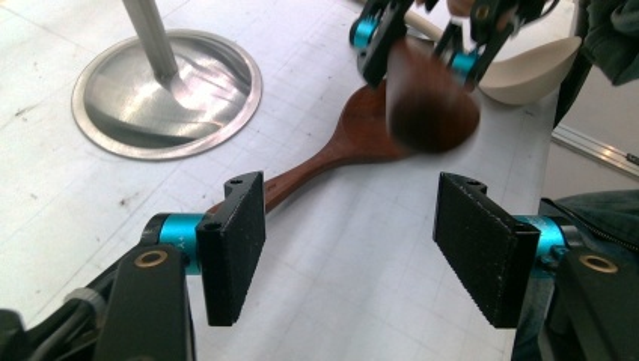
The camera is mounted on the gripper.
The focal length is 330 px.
Operator: Along the viewing direction, how far away is the dark wooden spoon located at (x=354, y=139)?
Robot: 9.7 inches
Operator: Which of the two, pixel (x=511, y=257) or pixel (x=119, y=179), is further from the camera?
Robot: Pixel (x=119, y=179)
Operator: In this picture, how far from the camera is pixel (x=178, y=269)?
Robot: 2.5 inches
Operator: For pixel (x=269, y=140) and pixel (x=496, y=60), whose distance to the camera is larger?
Robot: Pixel (x=496, y=60)
Operator: Camera distance of pixel (x=484, y=215)?
Robot: 3.2 inches
